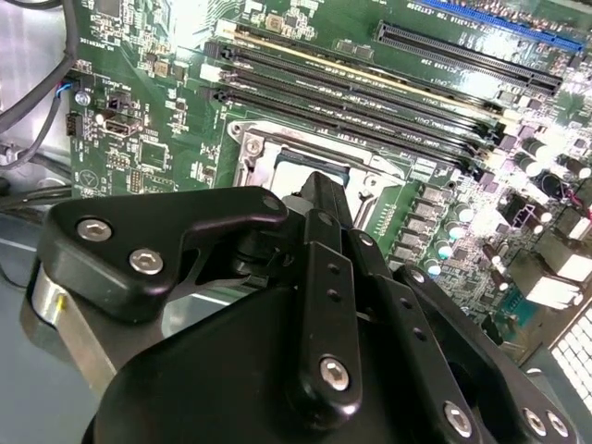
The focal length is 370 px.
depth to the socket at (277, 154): 20.2cm
